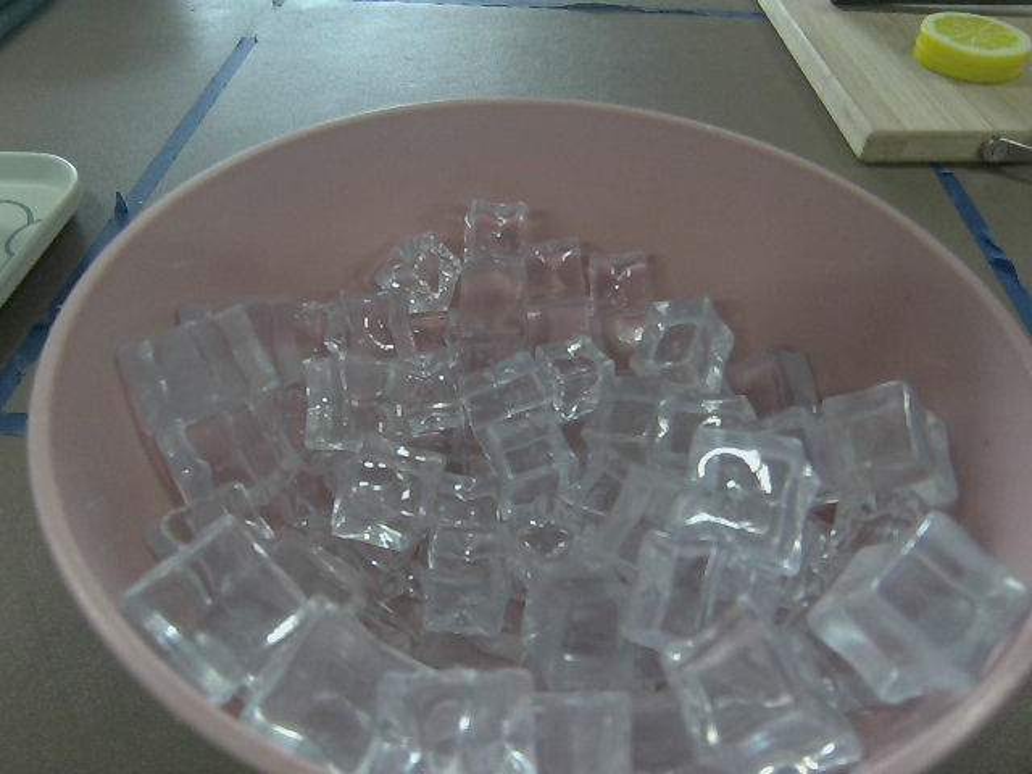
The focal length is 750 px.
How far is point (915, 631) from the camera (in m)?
0.125
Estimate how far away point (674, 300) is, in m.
0.238
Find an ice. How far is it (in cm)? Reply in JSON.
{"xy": [216, 603], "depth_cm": 13.3}
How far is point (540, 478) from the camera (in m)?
0.191
